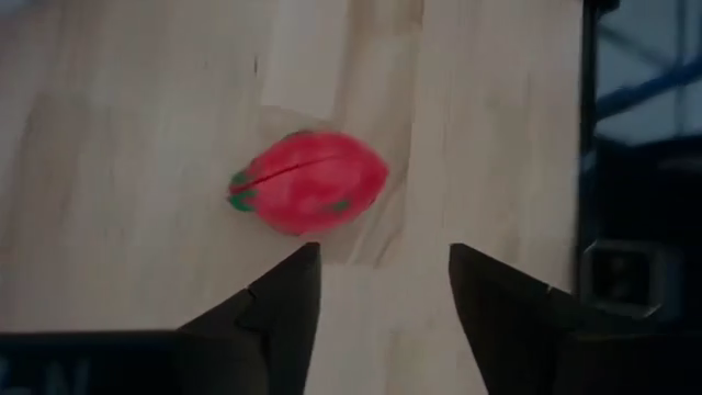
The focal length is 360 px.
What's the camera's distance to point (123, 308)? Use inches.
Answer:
6.2 inches
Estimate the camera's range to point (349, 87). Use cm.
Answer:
20.8 centimeters
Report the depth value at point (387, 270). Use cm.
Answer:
20.8 centimeters
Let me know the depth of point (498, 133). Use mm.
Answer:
250 millimeters
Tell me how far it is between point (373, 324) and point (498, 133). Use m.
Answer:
0.156 meters
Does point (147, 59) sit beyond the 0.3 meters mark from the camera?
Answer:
no
